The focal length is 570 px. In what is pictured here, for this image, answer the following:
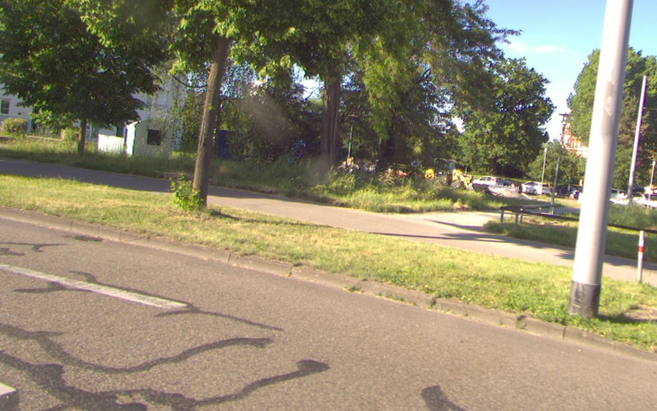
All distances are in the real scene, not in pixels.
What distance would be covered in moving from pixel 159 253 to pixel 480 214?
48.0ft

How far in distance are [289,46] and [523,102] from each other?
65917mm

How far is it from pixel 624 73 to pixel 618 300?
328 cm

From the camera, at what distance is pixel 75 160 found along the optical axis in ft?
68.6

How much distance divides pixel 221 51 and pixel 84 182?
22.1 feet

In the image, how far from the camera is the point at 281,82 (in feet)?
33.1

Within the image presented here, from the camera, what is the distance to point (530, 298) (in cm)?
701

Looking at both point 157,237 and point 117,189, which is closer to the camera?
point 157,237

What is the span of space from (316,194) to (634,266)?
910 centimetres

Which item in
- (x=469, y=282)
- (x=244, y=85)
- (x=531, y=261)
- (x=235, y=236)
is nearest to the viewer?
(x=469, y=282)

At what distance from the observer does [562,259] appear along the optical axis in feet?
38.6

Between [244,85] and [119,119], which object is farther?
[244,85]

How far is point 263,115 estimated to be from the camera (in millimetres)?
29308

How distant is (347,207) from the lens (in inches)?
663

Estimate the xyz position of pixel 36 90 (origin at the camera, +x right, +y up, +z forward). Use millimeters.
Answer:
(-10908, 4220, 22498)

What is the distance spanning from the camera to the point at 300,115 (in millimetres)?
29542

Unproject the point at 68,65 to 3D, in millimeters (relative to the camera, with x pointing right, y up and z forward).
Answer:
(-9088, 4780, 20882)

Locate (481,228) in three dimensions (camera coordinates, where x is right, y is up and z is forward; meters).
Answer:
(4.43, -0.63, 16.03)

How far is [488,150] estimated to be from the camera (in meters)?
69.3

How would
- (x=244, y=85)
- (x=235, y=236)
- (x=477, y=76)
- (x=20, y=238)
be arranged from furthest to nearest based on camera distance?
(x=477, y=76) > (x=244, y=85) > (x=235, y=236) > (x=20, y=238)

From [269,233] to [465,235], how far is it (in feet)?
18.9

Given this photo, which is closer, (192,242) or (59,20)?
(192,242)

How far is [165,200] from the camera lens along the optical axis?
13688 mm
